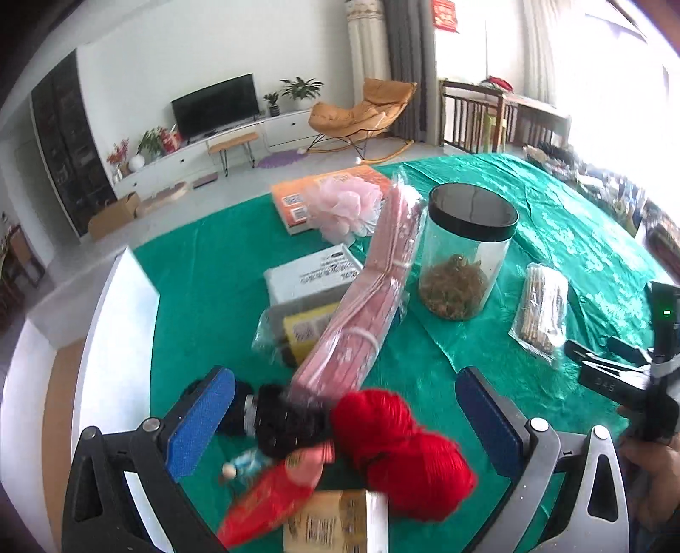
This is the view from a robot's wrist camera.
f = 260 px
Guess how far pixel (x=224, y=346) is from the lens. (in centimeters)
Pixel (x=224, y=346) sits about 25.3 cm away.

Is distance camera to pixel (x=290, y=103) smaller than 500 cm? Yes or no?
yes

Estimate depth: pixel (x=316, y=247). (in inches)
Maybe 13.9 in.

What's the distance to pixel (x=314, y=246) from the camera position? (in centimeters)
Estimated at 35.4 cm.

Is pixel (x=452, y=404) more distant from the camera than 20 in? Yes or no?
no

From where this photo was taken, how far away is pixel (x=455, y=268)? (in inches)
I'd estimate 8.9 in.

